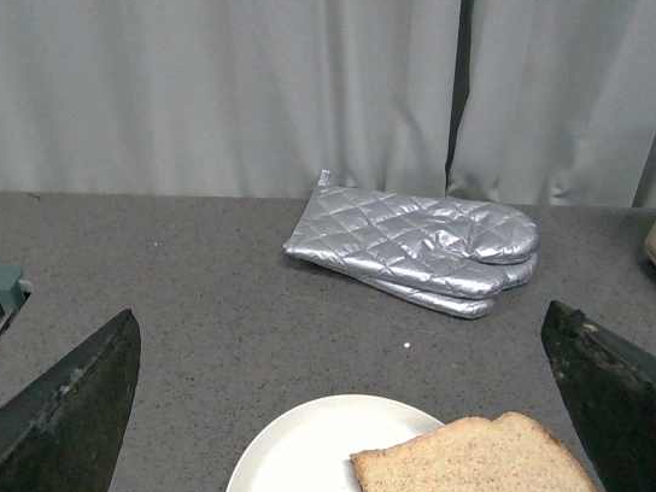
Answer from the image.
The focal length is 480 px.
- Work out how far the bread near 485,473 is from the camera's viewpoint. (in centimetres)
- 31.4 cm
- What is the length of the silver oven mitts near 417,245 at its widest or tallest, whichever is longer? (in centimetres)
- 25.6 cm
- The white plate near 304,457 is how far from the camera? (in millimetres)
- 353 mm
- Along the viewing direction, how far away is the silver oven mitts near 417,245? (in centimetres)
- 51.5 cm
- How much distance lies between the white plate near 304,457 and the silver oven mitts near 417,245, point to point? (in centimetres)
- 25.6 cm
